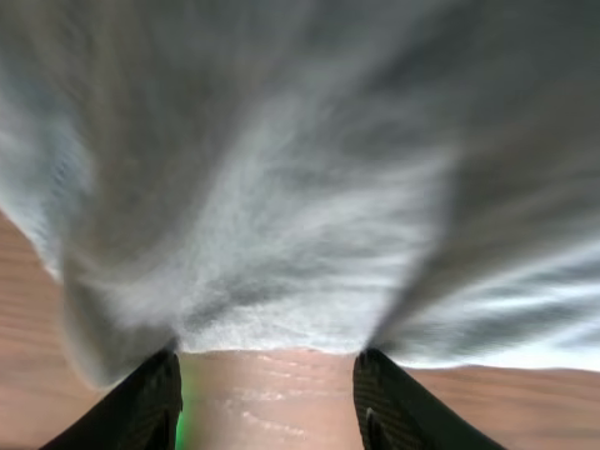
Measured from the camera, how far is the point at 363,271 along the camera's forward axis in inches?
3.27

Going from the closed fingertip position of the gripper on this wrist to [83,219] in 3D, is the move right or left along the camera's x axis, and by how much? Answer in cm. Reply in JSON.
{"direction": "left", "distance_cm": 3.2}

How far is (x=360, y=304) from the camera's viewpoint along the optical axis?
9.2 centimetres

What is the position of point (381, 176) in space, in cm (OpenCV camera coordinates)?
(1.3, -0.7, 6.4)

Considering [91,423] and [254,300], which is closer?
[91,423]

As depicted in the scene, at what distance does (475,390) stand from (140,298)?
10.4cm

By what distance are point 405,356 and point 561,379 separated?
0.05 meters

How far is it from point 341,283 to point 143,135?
0.05 meters

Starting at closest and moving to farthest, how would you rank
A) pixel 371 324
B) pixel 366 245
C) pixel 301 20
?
pixel 301 20
pixel 366 245
pixel 371 324

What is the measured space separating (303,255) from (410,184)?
0.99 inches

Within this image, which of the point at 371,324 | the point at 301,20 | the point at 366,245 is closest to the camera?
the point at 301,20

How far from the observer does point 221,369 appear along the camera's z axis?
0.406 feet

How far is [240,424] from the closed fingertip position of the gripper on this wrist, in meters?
0.09

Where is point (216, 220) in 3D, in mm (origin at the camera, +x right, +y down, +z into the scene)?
(-15, -1, 72)

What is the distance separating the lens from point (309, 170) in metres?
0.06

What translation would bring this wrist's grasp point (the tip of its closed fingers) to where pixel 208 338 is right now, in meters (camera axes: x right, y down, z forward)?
(-0.016, -0.004, 0.011)

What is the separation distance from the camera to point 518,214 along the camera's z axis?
0.228ft

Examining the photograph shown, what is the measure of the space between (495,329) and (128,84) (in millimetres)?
92

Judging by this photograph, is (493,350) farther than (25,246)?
Yes

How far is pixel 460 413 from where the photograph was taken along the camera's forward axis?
0.15m

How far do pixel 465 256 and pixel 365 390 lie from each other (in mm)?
35

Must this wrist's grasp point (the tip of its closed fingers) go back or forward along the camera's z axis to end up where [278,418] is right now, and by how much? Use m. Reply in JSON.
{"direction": "forward", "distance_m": 0.064}

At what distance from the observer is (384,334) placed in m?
0.10

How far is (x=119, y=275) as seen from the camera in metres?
0.09

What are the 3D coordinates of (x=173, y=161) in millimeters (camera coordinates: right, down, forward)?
(-20, -10, 62)

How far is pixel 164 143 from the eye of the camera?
0.196ft

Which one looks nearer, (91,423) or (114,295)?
(91,423)
